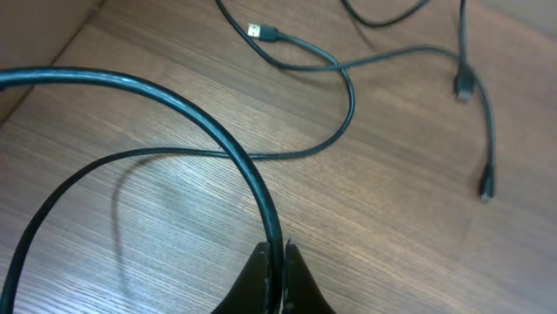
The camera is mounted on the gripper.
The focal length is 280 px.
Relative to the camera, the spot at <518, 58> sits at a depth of 0.37m.
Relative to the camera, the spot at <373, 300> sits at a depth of 0.28m.
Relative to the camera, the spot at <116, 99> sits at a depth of 0.29m.
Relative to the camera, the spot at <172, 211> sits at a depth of 0.27m.
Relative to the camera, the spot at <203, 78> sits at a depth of 0.30m.
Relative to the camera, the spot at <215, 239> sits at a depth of 0.27m.
